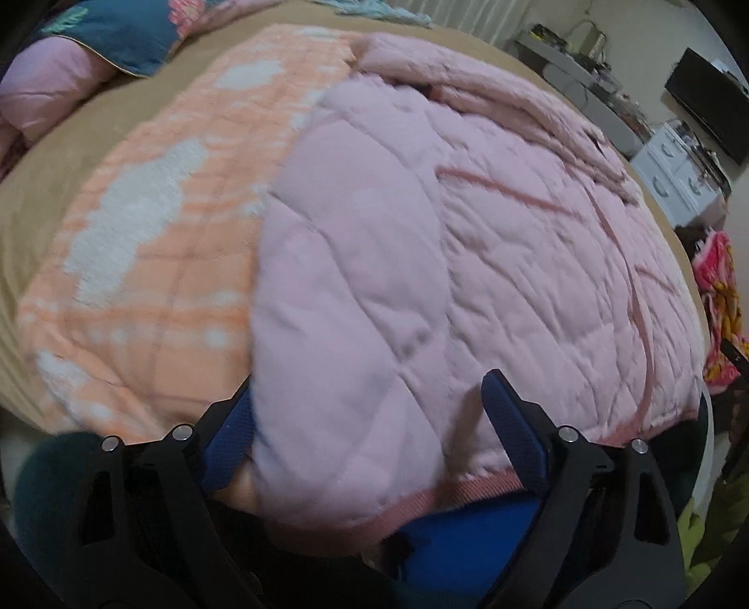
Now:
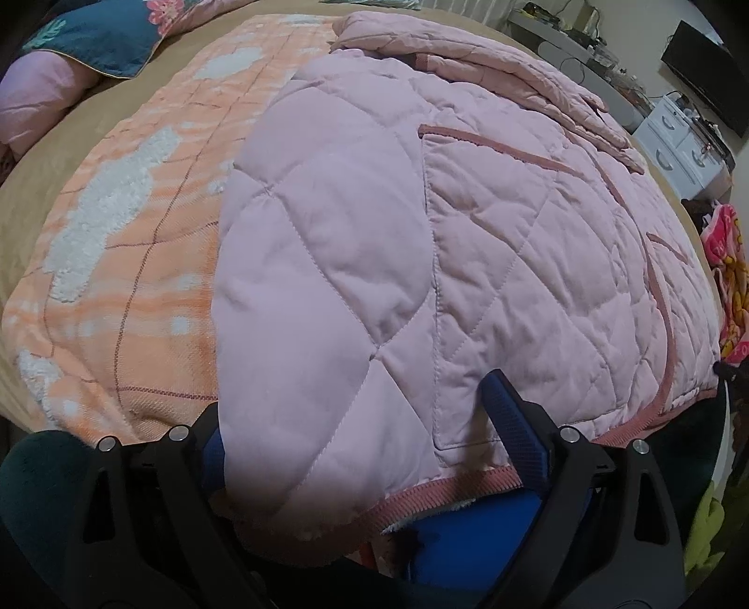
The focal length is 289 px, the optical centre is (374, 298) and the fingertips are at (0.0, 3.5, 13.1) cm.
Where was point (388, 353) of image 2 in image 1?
[409, 372]
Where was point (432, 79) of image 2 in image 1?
[447, 113]
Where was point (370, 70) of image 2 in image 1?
[391, 102]
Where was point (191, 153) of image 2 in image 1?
[220, 170]
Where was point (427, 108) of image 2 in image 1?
[443, 147]
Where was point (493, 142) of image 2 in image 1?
[501, 185]
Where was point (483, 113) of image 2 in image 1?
[493, 153]
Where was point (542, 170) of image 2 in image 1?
[543, 213]
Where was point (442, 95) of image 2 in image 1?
[456, 133]
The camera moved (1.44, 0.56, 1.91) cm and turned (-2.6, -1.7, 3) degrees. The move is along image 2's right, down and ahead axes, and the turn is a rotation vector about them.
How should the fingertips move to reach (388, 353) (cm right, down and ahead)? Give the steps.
Match in image 1: (409, 372)
Lens distortion: small
With the camera's turn undone = (409, 372) rotated by (2.6, 1.7, -3) degrees = (421, 356)
Parallax in x = 421 - 388 = 33 px
Pixels from centre = 421 - 374 = 47 px
Depth = (focal length · move right - pixels from centre · move ahead) / parallax = (289 · 1.44 - 47 · 1.91) / 33 = (416.16 - 89.77) / 33 = 326.39 / 33 = 9.9 cm
Right of the camera = (x - centre x) · depth / focal length = (388 - 374) · 9.9 / 289 = 0.5 cm
Down from the camera = (y - centre y) · depth / focal length = (353 - 298) · 9.9 / 289 = 1.9 cm
Offset = (right, down, depth) - fingertips = (0.5, 1.9, 9.9) - (0.0, 3.5, 13.1) = (0.5, -1.6, -3.2) cm
Would the fingertips close on that exact spot? no
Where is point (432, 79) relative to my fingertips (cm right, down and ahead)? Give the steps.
Match in image 1: (447, 113)
Lens distortion: too large to triangulate
Depth ≈ 19.4 cm
Right of the camera ≈ 5.0 cm
Down from the camera ≈ -19.0 cm
Offset = (right, down, depth) - fingertips = (5.0, -19.0, 19.4) - (0.0, 3.5, 13.1) = (5.0, -22.5, 6.3) cm
Would the fingertips close on that exact spot? no
